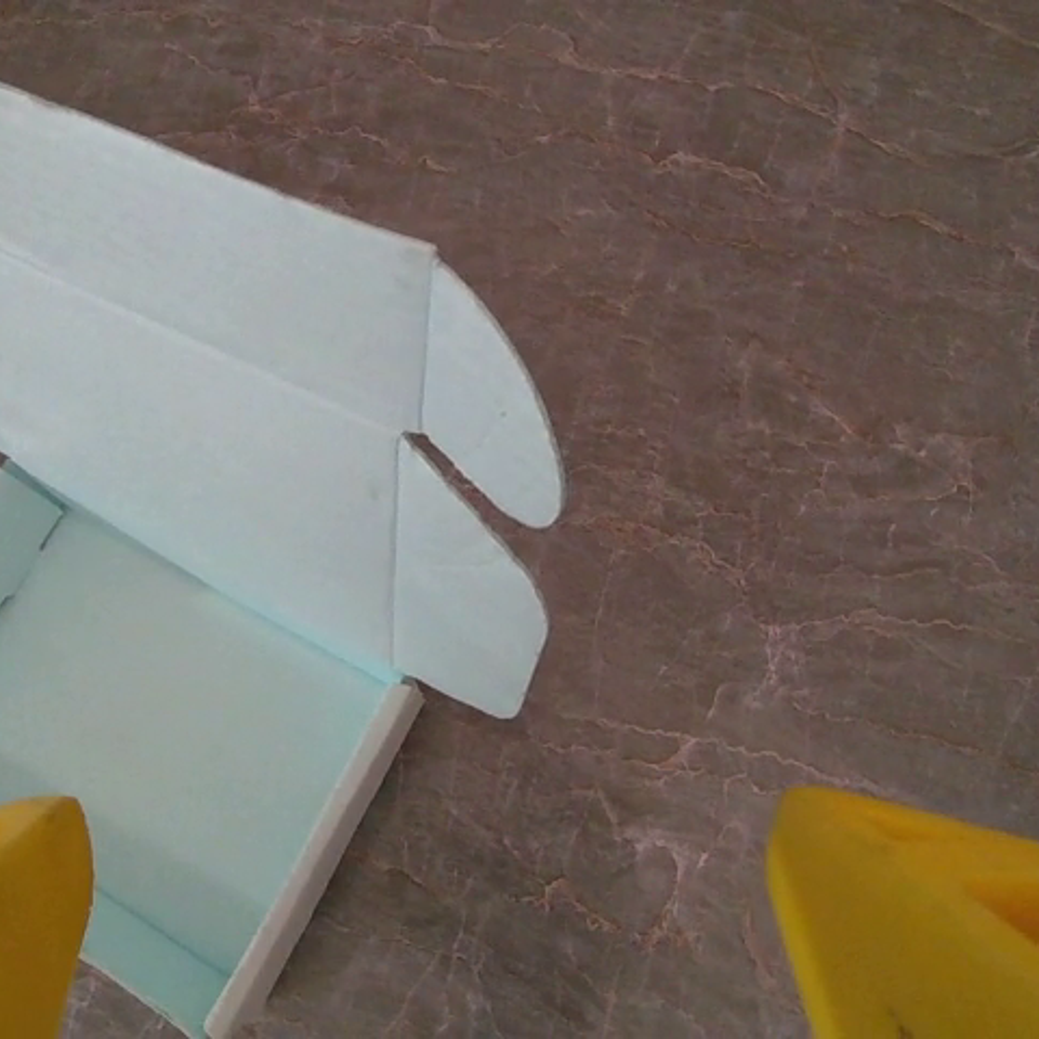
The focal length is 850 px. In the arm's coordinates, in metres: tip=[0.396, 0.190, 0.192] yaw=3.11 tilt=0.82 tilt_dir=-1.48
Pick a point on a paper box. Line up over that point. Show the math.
Paper box: pixel (176, 617)
Going straight down, the gripper lands at: (494, 828)
Error right in the image ~ -0.106 m
Error up in the image ~ 0.067 m
Image right, in the arm's axes = (cos(yaw), sin(yaw)) = (cos(3.11), sin(3.11)) = (-1.000, 0.032)
Image up, in the arm's axes = (-sin(yaw), cos(yaw)) = (-0.032, -1.000)
Move = error right * image right + error up * image up = -0.106 * (-1.000, 0.032) + 0.067 * (-0.032, -1.000) = (0.104, -0.070) m
Target = tip + move = (0.396, 0.190) + (0.104, -0.070) = (0.500, 0.120) m
Length of the move = sqrt(0.104**2 + (-0.070)**2) = 0.125 m
Lined up before moving (within 0.02 m)? 0.125 >= 0.02, so no
